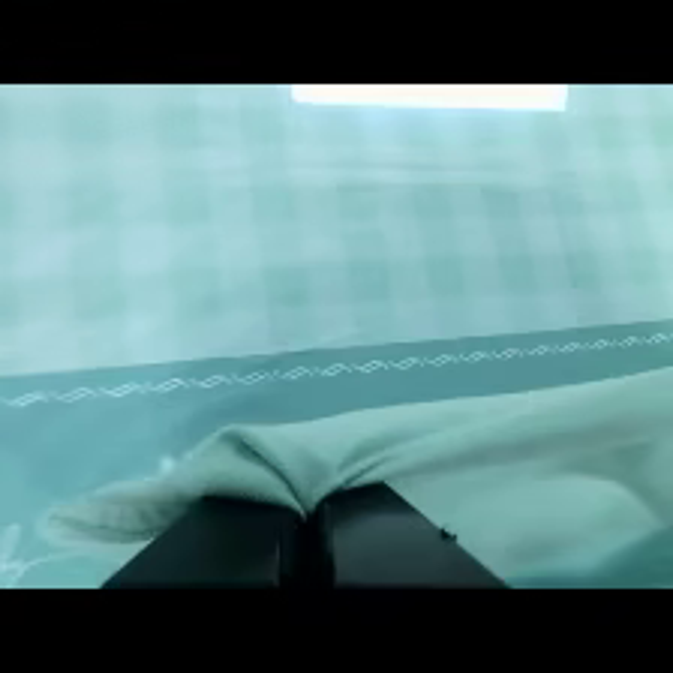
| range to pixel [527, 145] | 29.0 in |
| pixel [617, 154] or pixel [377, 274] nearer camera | Pixel [377, 274] |
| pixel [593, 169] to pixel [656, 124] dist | 4.5 in |
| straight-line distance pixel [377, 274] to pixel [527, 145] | 9.2 in |
